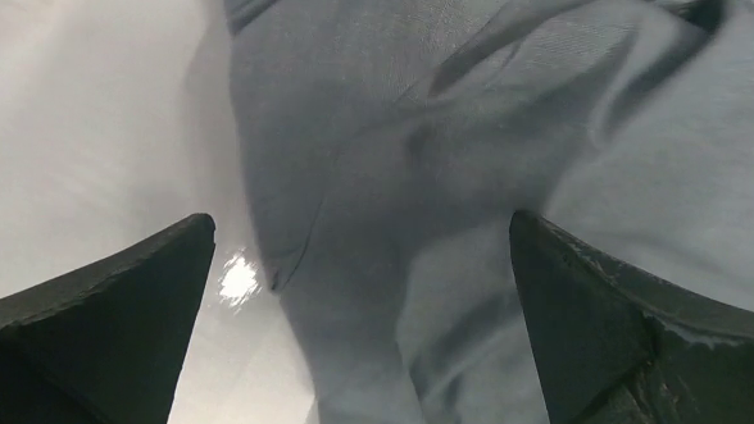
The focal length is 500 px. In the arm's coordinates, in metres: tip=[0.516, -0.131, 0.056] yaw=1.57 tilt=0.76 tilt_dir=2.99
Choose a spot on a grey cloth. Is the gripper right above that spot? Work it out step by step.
Grey cloth: at (486, 85)
Where the gripper would land: (352, 202)
Offset right in the image: about 0.048 m
Offset up in the image: about 0.042 m
Image right, in the arm's axes = (cos(yaw), sin(yaw)) = (cos(1.57), sin(1.57)) = (0.001, 1.000)
Image up, in the arm's axes = (-sin(yaw), cos(yaw)) = (-1.000, 0.001)
Move = offset right * image right + offset up * image up = 0.048 * (0.001, 1.000) + 0.042 * (-1.000, 0.001) = (-0.042, 0.048) m
New position = tip + move = (0.516, -0.131) + (-0.042, 0.048) = (0.474, -0.083) m
Distance to move = sqrt((-0.042)^2 + 0.048^2) = 0.064 m
Lined up (within 0.02 m)? 0.064 >= 0.02, so no
